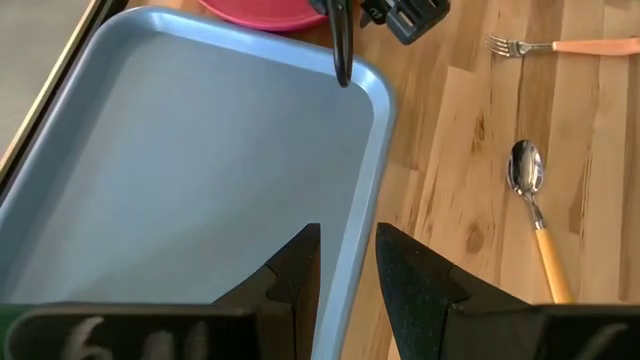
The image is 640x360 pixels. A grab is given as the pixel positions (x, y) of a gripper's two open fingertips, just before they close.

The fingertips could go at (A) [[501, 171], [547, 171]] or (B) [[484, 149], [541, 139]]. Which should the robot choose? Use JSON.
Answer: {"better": "A", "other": "slips"}

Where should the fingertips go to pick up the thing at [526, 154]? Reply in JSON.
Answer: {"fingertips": [[499, 175], [544, 163]]}

